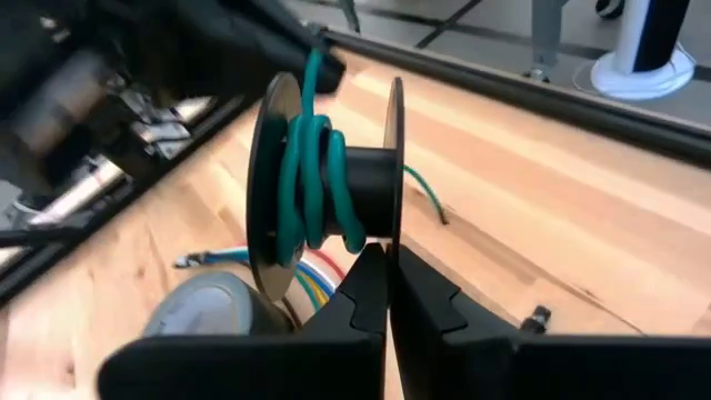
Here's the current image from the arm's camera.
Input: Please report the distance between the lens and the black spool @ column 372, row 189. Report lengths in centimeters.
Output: Approx. 10.2 centimeters
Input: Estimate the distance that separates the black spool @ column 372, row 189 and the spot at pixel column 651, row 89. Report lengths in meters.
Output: Approx. 1.554 meters
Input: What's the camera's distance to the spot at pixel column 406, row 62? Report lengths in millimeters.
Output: Approx. 495 millimeters
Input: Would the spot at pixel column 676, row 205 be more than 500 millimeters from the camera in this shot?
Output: No
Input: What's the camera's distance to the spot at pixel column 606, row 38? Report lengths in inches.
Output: Approx. 57.9 inches
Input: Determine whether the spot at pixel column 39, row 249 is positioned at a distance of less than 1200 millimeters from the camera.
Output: Yes
